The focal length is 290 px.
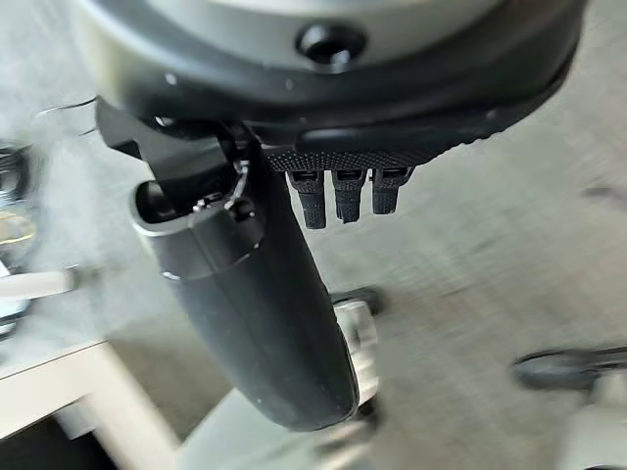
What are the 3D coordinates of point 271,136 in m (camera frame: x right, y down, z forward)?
(-0.009, -0.023, 0.062)

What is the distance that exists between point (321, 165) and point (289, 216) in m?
0.02

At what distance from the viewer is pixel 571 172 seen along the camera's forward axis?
0.53m

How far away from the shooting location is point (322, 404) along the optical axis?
105 millimetres

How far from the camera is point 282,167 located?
0.247 feet

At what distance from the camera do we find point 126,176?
770 mm

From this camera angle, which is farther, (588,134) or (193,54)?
(588,134)

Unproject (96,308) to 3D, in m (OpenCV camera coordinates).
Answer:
(-0.600, 0.177, 0.814)

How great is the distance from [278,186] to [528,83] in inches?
2.16

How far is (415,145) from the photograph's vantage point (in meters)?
0.07

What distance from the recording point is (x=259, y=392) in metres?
0.10

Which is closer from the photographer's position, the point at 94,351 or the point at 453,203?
the point at 453,203

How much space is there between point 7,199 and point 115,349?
0.58m

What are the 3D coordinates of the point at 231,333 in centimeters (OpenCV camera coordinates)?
(-2.3, 2.5, 8.2)

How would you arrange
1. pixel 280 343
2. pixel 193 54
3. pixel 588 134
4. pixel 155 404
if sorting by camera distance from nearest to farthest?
pixel 193 54
pixel 280 343
pixel 588 134
pixel 155 404

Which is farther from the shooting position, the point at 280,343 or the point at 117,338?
the point at 117,338

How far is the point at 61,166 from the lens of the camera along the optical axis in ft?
2.69

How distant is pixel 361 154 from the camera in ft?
0.23

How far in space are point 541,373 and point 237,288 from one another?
70.5 cm

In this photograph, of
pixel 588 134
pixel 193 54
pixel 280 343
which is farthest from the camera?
pixel 588 134

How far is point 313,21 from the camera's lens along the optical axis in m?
0.04

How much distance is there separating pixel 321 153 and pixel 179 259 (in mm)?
41

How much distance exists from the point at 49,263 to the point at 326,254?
822 mm
